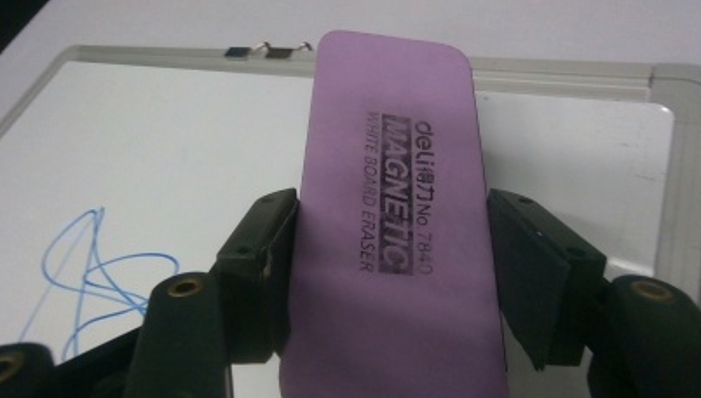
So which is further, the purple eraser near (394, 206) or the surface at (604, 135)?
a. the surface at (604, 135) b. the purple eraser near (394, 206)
a.
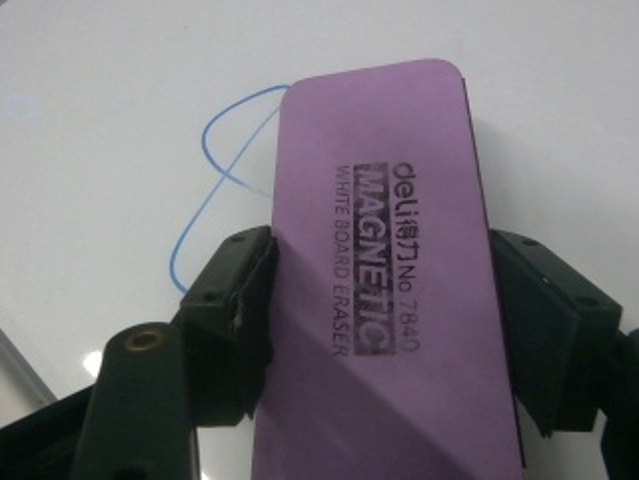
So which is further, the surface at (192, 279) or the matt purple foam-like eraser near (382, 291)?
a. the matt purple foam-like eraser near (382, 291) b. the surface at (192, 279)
b.
